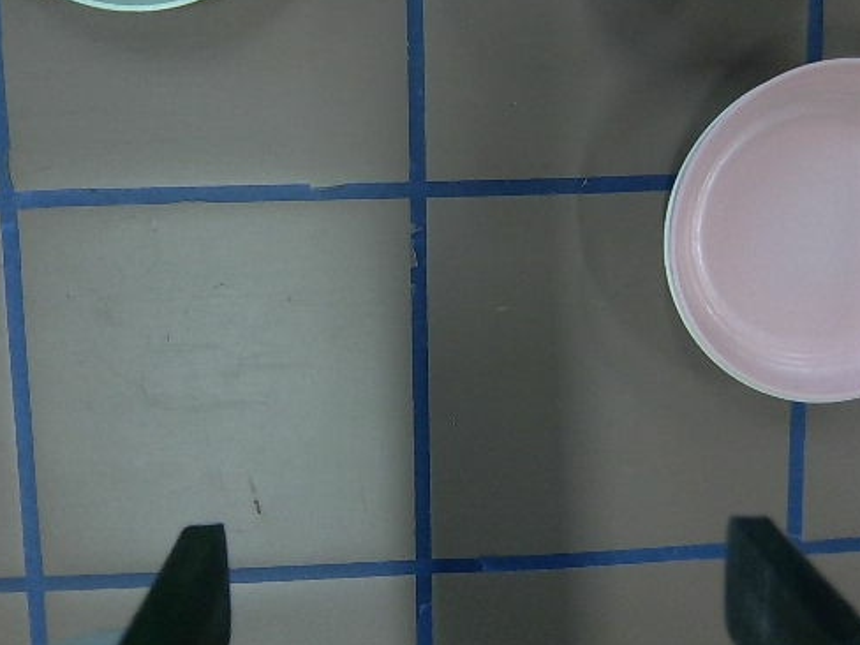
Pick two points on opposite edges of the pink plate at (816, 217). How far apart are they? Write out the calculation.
Actual span ≈ 20.0 cm
Opposite edges: (815, 64), (815, 400)
Span in pixels = 400 - 64 = 336 px
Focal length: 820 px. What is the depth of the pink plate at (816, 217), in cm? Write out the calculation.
Depth = focal length * actual span / span in pixels = 820 * 20.0 / 336 = 48.8 cm
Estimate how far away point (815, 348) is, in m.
0.506
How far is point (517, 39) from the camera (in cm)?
48.5
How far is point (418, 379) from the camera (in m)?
0.506
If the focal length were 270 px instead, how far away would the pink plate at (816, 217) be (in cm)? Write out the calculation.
Depth = focal length * actual span / span in pixels = 270 * 20.0 / 336 = 16.1 cm
